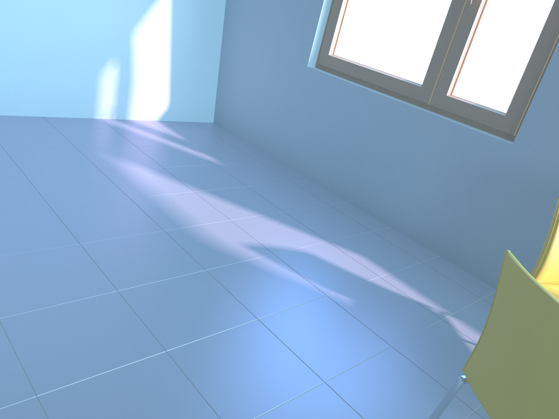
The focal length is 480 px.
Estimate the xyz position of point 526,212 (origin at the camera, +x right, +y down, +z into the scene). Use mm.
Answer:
(1206, 15, 2364)

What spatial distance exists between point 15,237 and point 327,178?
1.95 m

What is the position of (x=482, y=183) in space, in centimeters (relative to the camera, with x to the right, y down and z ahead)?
(105, -13, 251)

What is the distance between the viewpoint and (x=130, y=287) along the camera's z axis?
71.0 inches

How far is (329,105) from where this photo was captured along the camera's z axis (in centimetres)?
319

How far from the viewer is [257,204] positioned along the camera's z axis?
2.79 m

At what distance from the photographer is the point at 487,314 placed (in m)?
2.26

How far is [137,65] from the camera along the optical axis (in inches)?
139

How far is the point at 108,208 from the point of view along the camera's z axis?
232 cm

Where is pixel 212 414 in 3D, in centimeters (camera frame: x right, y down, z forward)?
(-19, 58, 137)

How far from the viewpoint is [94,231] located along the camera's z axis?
2.10m

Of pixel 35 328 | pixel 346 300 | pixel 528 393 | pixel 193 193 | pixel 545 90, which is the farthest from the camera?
pixel 193 193

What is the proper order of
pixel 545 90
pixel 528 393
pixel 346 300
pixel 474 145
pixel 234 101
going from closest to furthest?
pixel 528 393, pixel 346 300, pixel 545 90, pixel 474 145, pixel 234 101

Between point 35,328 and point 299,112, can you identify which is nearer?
point 35,328

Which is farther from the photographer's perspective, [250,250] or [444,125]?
[444,125]

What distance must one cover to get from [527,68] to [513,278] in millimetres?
1672

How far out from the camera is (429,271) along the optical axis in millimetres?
2520

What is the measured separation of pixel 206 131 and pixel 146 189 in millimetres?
1339

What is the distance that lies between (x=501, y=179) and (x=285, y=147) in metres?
1.56

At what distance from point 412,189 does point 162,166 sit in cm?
150

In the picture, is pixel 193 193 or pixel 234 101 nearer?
pixel 193 193

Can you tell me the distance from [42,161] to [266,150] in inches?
63.2

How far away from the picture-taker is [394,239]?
9.15 ft
